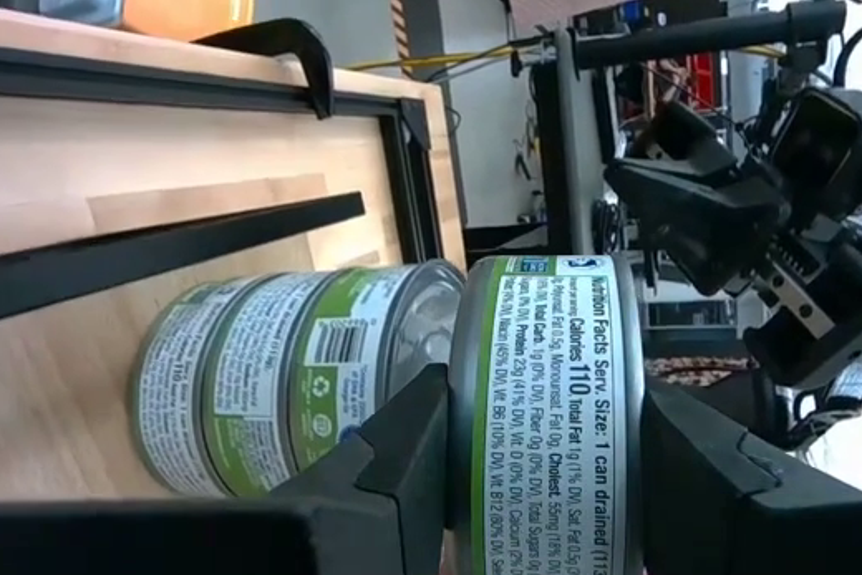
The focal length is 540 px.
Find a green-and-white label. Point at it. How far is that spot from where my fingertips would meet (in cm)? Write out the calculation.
Where the fingertips would meet: at (535, 387), depth: about 11.0 cm
Green-and-white label: at (549, 492), depth: about 8.3 cm
Ahead = object depth - fingertip depth = 8.3 - 11.0 = -2.7 cm
Right of the fingertips: about 0.0 cm
Down from the fingertips: about 1.2 cm
Distance = sqrt(ahead^2 + right^2 + down^2) = sqrt((-2.7)^2 + 0.0^2 + 1.2^2) = 3.0 cm
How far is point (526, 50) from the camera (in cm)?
93.6
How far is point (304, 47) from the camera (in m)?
0.447
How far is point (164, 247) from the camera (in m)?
0.154
